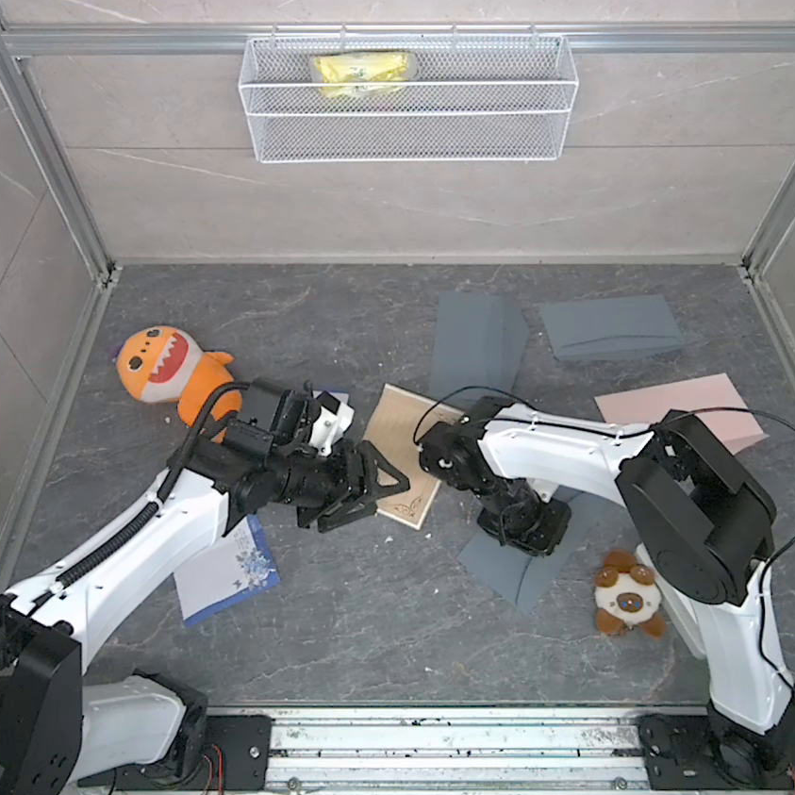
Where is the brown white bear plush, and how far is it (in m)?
(629, 596), 0.829 m
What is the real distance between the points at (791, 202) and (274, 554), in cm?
98.8
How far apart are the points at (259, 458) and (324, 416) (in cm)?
13.9
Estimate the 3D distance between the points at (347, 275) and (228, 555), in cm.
52.0
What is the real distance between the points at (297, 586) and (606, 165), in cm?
78.8
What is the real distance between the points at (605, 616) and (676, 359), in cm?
44.4
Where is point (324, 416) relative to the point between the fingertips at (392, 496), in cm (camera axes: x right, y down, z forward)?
-7.8, -9.5, -1.1
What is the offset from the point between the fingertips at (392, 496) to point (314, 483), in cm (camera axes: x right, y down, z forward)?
-8.1, -3.6, -8.9
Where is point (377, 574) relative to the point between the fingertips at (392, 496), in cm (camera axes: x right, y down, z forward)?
-2.0, 12.0, 7.6
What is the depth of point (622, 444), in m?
0.572
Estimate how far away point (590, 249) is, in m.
1.259
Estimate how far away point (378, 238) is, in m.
1.235
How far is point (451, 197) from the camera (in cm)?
115.9
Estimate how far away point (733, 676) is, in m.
0.615
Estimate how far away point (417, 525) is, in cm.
91.9
